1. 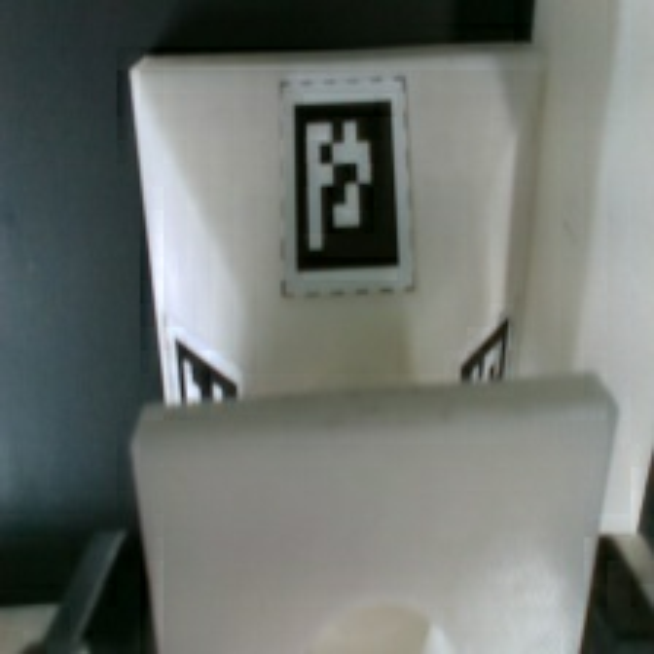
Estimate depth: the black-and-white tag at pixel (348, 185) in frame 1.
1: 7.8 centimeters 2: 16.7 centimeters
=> 1: 7.8 centimeters
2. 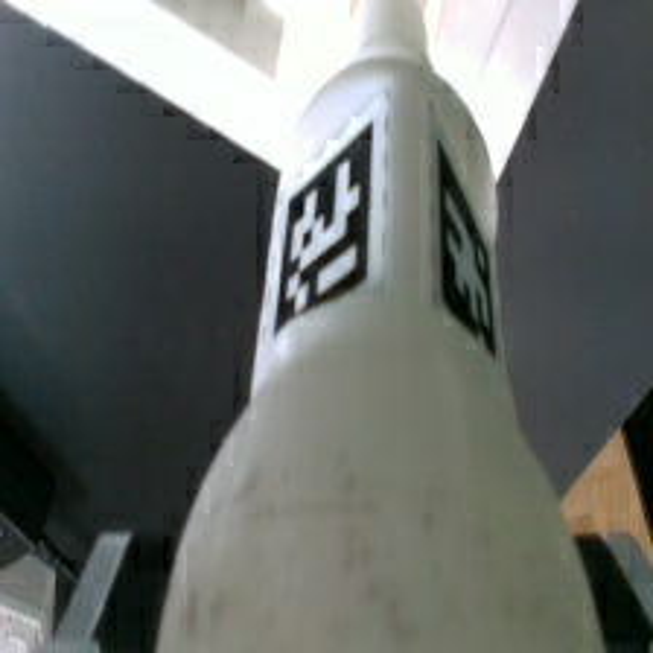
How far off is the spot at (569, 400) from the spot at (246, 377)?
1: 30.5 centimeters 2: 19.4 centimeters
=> 2: 19.4 centimeters
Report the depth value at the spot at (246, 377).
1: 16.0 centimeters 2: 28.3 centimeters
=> 2: 28.3 centimeters
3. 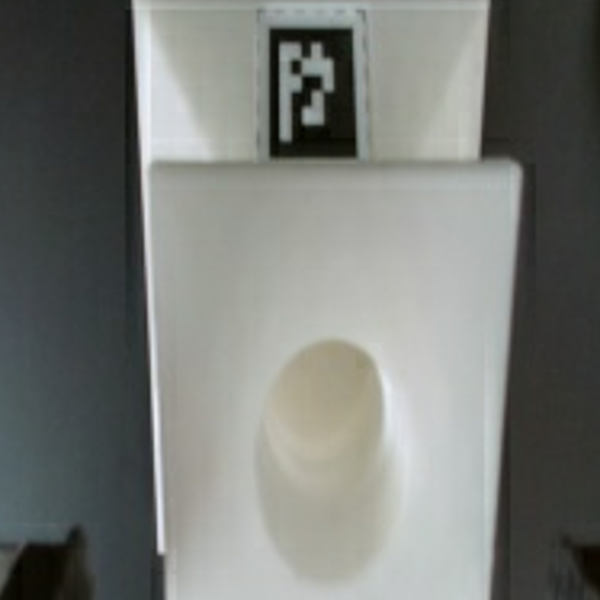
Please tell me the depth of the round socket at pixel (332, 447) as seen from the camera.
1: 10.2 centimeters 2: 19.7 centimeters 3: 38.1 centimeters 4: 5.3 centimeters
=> 1: 10.2 centimeters
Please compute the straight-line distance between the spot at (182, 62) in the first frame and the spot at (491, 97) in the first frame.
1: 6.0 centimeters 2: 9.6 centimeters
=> 1: 6.0 centimeters
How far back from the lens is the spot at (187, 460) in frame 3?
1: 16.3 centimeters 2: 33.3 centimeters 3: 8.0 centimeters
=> 3: 8.0 centimeters
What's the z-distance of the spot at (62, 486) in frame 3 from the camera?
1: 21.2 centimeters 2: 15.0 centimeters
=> 2: 15.0 centimeters
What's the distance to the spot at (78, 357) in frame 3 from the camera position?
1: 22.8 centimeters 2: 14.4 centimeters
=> 2: 14.4 centimeters
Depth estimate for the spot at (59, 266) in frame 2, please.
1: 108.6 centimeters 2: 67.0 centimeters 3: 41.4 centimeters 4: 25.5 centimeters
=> 4: 25.5 centimeters
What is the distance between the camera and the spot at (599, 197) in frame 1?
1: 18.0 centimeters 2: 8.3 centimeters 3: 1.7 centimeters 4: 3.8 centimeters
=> 2: 8.3 centimeters
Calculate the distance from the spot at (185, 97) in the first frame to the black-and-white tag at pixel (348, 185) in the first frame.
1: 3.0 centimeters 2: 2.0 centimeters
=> 1: 3.0 centimeters
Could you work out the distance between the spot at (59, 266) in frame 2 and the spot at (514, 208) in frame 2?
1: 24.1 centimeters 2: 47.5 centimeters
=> 1: 24.1 centimeters
